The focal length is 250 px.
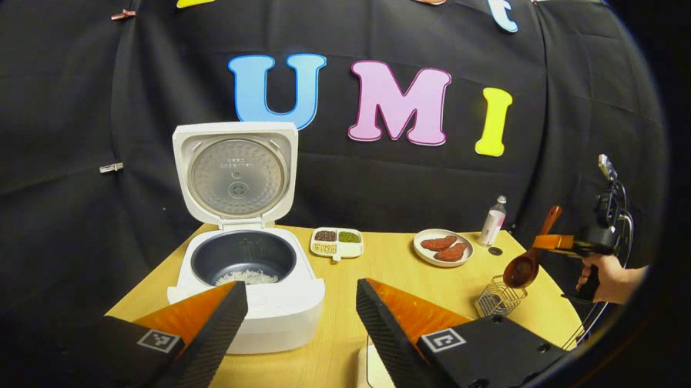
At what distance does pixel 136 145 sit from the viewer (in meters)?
0.669

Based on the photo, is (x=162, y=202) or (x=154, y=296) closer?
(x=154, y=296)

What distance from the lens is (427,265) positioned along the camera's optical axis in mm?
664

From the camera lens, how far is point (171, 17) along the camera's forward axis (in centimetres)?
49.2

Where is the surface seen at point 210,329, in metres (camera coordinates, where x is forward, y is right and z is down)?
(0.083, -0.055, 0.072)

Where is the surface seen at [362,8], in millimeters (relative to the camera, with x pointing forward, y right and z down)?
(581, 97, -668)

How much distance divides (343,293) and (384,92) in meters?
0.651

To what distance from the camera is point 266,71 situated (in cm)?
64.3

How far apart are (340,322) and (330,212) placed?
465 mm

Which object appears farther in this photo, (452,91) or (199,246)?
(452,91)

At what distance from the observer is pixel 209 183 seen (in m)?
0.426

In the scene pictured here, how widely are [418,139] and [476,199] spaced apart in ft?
1.217

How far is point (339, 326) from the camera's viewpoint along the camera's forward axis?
438 millimetres

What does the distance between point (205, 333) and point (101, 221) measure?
3.233 feet

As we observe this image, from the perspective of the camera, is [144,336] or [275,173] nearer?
[144,336]

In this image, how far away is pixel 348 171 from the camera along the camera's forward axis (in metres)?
0.797

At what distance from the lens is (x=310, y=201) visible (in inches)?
32.57
